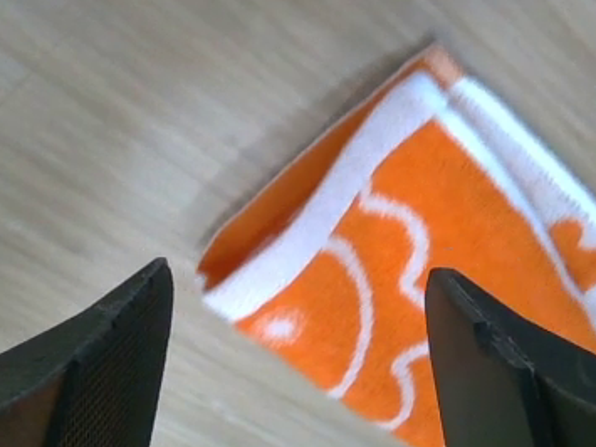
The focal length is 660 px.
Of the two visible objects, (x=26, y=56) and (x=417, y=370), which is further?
(x=417, y=370)

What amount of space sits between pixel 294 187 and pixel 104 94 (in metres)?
0.071

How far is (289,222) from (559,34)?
0.368ft

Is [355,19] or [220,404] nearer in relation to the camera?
[355,19]

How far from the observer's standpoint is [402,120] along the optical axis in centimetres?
22.0

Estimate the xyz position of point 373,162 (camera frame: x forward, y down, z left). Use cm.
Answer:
(22.7, -2.1, -2.6)

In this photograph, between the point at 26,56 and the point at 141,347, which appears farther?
the point at 26,56

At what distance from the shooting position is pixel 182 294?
0.837ft

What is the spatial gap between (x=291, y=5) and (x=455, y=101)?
6.5 centimetres

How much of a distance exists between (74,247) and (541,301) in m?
0.182

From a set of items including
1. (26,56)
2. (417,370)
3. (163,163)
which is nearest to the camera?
(26,56)

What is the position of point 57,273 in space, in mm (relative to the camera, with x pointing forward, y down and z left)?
(246, 18, 88)

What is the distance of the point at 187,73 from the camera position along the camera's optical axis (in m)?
0.211

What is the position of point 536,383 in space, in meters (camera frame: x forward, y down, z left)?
(0.083, 0.020, -0.030)

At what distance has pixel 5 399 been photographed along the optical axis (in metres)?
0.076

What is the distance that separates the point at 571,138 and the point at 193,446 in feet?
0.670

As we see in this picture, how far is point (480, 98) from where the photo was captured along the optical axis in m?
0.222

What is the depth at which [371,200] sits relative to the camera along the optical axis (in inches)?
9.25

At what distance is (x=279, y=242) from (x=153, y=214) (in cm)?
4.6

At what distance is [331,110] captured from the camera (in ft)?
0.726

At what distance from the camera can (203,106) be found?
21.7 centimetres

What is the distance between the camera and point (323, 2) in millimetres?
203

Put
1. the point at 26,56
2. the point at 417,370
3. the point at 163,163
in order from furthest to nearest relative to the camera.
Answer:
the point at 417,370
the point at 163,163
the point at 26,56
